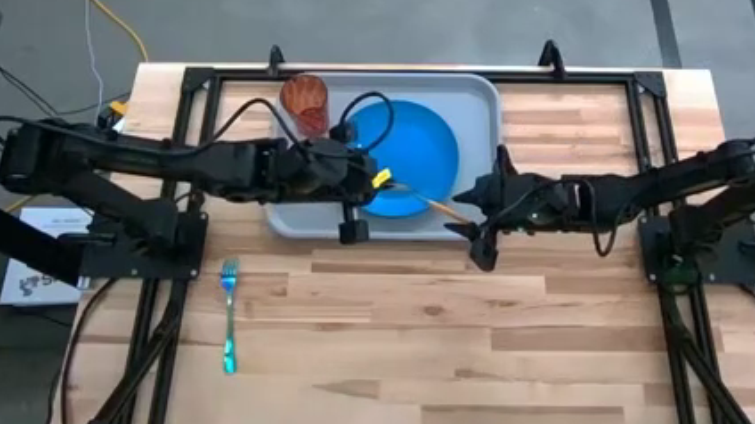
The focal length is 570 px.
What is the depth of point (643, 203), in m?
0.766
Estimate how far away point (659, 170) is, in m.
0.748
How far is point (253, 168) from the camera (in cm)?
73.8
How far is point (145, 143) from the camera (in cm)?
69.6
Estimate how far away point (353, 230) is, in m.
0.819
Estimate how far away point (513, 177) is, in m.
0.929
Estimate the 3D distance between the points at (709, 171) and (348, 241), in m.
0.489
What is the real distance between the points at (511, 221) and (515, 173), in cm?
10.5
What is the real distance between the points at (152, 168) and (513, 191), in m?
0.468
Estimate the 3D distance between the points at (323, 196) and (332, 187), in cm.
1.8
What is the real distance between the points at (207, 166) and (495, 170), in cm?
43.8
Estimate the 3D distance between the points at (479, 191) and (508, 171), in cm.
9.6
